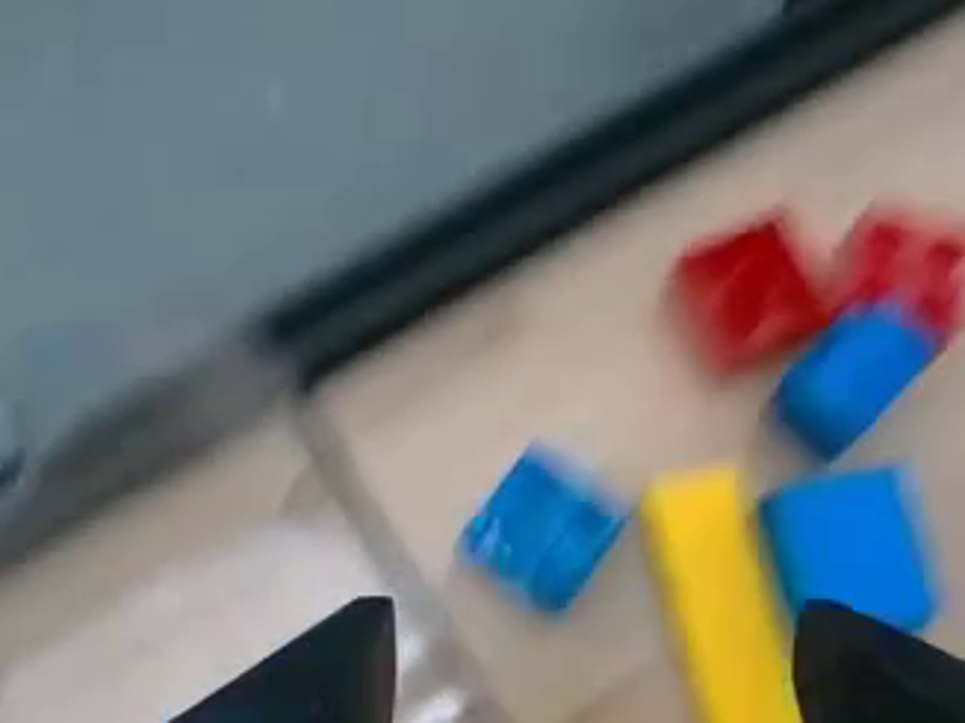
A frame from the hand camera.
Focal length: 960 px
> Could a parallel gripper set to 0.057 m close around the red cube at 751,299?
Yep
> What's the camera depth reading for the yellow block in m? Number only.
0.245
